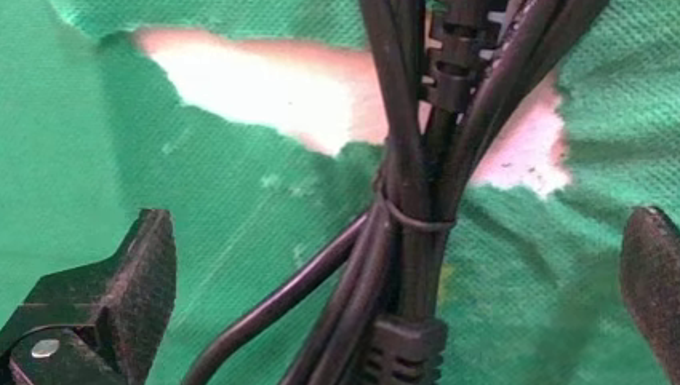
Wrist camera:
Query: I'd like to know the distance between the spot at (292, 195) and the spot at (175, 31). (Unit: cm)
Result: Approximately 5.4 centimetres.
Query: How far does the camera sit from the spot at (407, 15) (cm)?
Result: Approximately 14.3 centimetres.
Query: Of the two, the spot at (338, 368) and the spot at (82, 125), which is closest to the camera?
Result: The spot at (338, 368).
